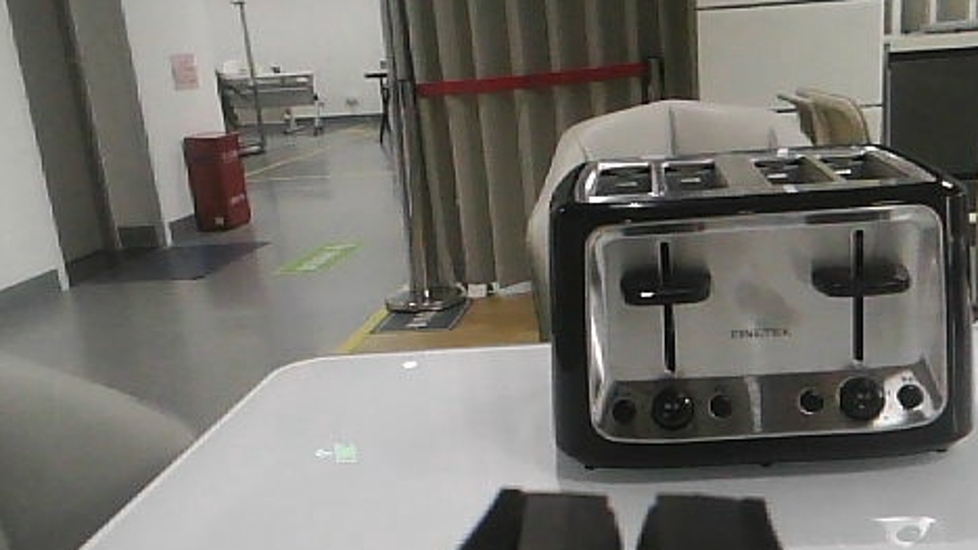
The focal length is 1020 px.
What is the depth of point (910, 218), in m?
0.609
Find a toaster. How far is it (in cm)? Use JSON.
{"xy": [763, 306], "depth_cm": 62.2}
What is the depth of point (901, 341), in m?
0.628
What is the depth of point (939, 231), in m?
0.615
